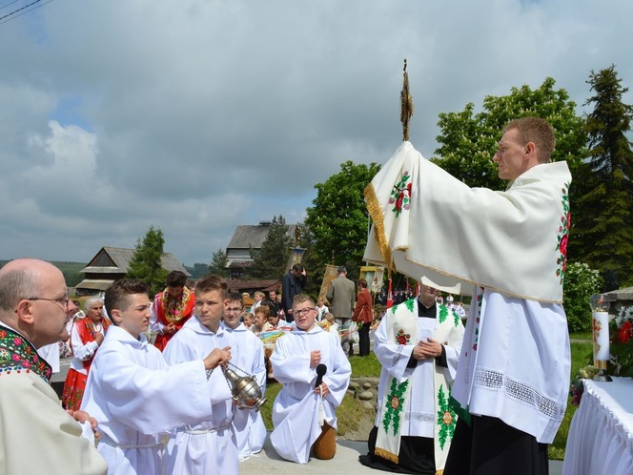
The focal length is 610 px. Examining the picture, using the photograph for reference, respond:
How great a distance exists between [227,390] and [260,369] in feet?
7.99

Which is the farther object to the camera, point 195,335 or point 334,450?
point 334,450

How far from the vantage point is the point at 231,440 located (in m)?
4.72

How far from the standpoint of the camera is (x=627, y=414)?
3.12 m

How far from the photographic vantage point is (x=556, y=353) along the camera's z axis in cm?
286

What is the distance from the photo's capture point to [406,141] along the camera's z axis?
3195mm

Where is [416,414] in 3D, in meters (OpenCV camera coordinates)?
(1.10, 1.96, 6.82)

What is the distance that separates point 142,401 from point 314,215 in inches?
1650

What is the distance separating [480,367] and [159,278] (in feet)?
208

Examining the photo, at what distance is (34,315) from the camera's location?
2324 millimetres

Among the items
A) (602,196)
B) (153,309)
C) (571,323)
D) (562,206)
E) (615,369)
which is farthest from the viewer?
(602,196)

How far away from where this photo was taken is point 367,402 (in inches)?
438

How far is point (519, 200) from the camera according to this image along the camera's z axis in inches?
115

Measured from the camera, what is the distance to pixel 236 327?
708 cm

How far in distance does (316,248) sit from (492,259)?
4263cm

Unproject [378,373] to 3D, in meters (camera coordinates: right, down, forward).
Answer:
(1.27, 2.76, 12.45)

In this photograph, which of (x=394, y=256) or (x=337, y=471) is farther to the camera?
(x=337, y=471)

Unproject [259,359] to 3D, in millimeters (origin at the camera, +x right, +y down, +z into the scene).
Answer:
(-619, 1325, 6654)

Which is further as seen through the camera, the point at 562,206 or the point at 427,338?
the point at 427,338

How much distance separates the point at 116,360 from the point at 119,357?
0.03 metres

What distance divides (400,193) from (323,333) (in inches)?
196

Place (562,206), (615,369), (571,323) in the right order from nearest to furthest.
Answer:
(562,206) → (615,369) → (571,323)

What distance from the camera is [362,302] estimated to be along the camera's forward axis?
15.2 metres
